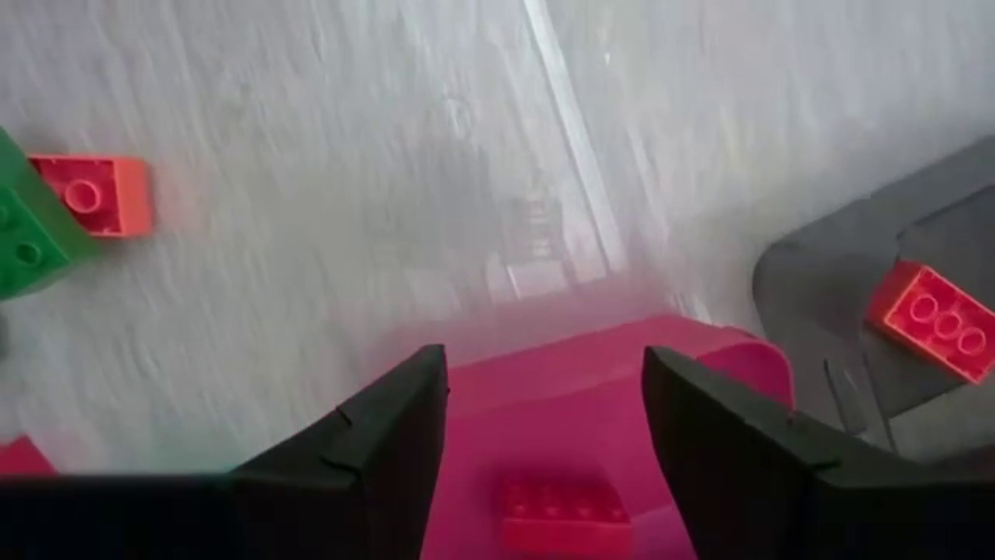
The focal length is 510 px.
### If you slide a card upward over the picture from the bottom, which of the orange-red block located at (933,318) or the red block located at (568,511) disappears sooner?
The red block

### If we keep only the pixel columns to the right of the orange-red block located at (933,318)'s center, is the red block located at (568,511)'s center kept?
No

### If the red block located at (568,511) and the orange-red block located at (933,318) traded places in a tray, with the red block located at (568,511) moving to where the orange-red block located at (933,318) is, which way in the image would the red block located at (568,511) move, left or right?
Right

